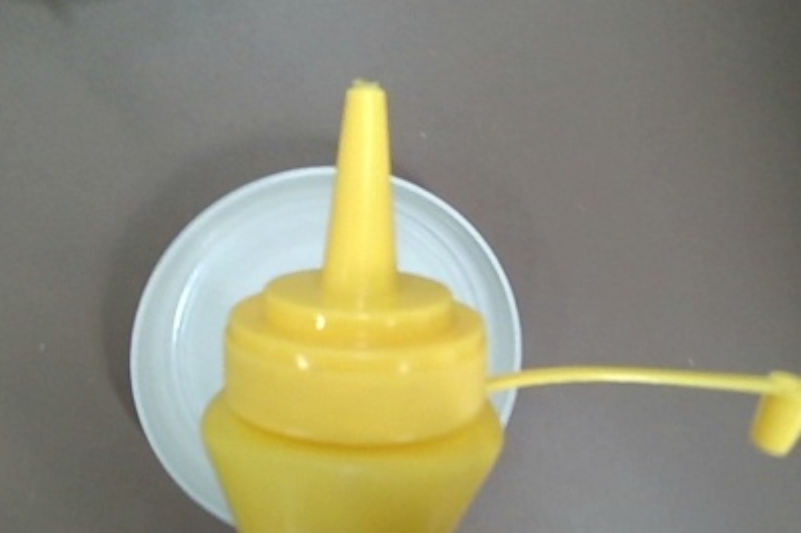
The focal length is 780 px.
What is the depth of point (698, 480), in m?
0.488
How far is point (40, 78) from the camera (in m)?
0.352
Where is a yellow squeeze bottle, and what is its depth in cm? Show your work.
Location: (352, 428)
Edge pixels: (223, 391), (469, 501)
Size in the image = √((469 - 223)² + (501 - 391)²) = 269 px
Physical size ≈ 3.7 cm
Depth = focal length × physical size / size in the image = 780 × 3.7 / 269 = 10.7 cm
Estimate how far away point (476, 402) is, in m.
0.108
